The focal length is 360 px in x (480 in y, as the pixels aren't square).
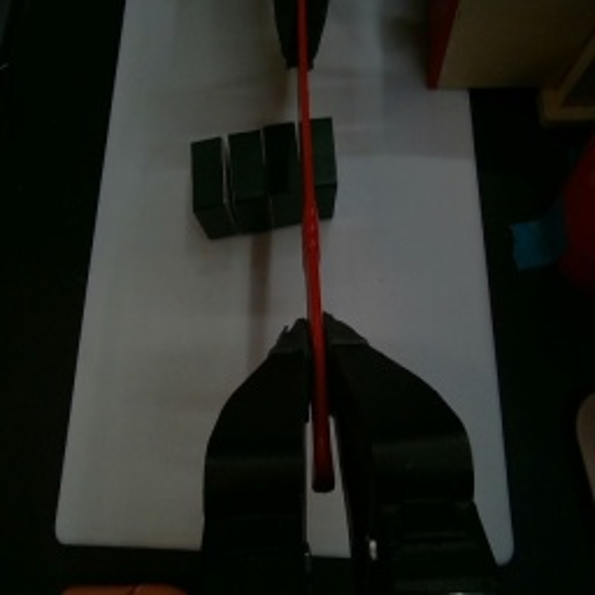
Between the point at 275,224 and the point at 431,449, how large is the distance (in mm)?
182

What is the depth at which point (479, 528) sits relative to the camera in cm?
6.8

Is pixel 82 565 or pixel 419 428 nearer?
pixel 419 428

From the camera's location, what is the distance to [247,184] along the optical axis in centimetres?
21.2

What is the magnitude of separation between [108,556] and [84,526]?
0.066 feet

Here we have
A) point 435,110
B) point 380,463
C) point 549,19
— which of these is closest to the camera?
point 380,463

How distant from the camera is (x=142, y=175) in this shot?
25.7 centimetres

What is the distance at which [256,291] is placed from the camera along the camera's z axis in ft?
0.779

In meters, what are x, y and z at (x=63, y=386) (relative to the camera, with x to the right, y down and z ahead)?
(-0.153, 0.043, 0.233)

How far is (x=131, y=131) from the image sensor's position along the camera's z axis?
0.864 ft

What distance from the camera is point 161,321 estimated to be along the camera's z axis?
237 millimetres

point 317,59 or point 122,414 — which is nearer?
point 122,414

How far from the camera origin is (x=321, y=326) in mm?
121

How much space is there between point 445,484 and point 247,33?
27.6cm

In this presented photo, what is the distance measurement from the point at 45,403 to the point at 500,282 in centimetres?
29.8

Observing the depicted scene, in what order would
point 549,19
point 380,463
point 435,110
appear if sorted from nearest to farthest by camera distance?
point 380,463
point 549,19
point 435,110

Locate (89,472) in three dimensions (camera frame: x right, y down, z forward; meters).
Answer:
(-0.130, 0.081, 0.223)

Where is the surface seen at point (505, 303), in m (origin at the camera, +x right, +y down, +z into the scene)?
(0.130, 0.003, 0.227)

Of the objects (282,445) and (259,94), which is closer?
(282,445)

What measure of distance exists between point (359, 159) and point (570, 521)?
20.6 cm

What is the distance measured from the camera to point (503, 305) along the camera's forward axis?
227 mm

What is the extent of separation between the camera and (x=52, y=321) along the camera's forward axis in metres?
0.241

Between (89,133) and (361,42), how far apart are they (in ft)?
0.677
